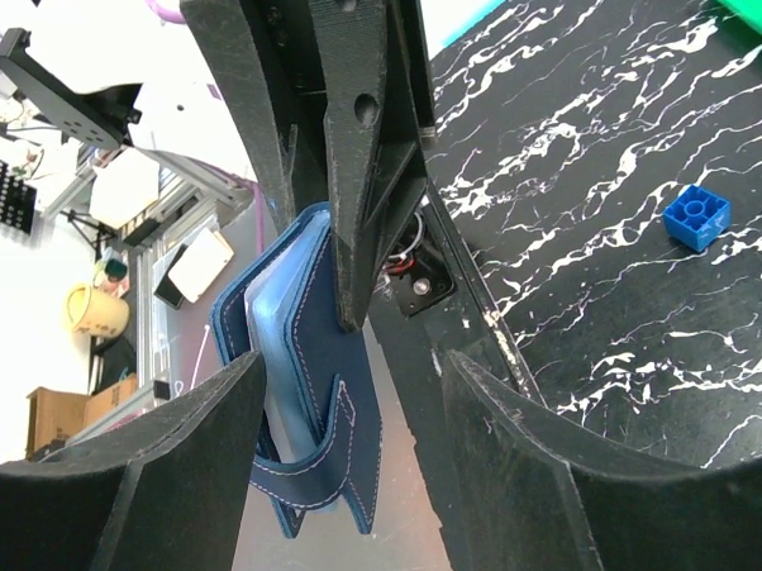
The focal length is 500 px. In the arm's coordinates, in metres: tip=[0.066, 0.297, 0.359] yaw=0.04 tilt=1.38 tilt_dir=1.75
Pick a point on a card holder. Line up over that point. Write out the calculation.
Card holder: pixel (327, 382)
Where the gripper would land: (602, 477)
Gap right in the picture ≈ -0.014 m
Gap up in the picture ≈ -0.002 m
Picture right, in the arm's axes = (cos(yaw), sin(yaw)) = (cos(0.04), sin(0.04)) = (0.999, 0.040)
Picture up, in the arm's axes = (-sin(yaw), cos(yaw)) = (-0.040, 0.999)
Move = gap right × picture right + gap up × picture up = -0.014 × (0.999, 0.040) + (-0.002) × (-0.040, 0.999) = (-0.014, -0.003) m
New position = tip + move = (0.066, 0.297) + (-0.014, -0.003) = (0.052, 0.294) m
Length of the move = √((-0.014)² + (-0.003)²) = 0.014 m
Lined up before moving (within 0.02 m)? 0.014 < 0.02, so yes
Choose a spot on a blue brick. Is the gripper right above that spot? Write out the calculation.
Blue brick: pixel (699, 215)
Where the gripper would land: (602, 477)
Gap right in the picture ≈ 0.118 m
Gap up in the picture ≈ 0.181 m
Picture right, in the arm's axes = (cos(yaw), sin(yaw)) = (cos(0.04), sin(0.04)) = (0.999, 0.040)
Picture up, in the arm's axes = (-sin(yaw), cos(yaw)) = (-0.040, 0.999)
Move = gap right × picture right + gap up × picture up = 0.118 × (0.999, 0.040) + 0.181 × (-0.040, 0.999) = (0.111, 0.186) m
New position = tip + move = (0.066, 0.297) + (0.111, 0.186) = (0.177, 0.483) m
Length of the move = √(0.111² + 0.186²) = 0.217 m
Lined up (within 0.02 m)? 0.217 ≥ 0.02, so no
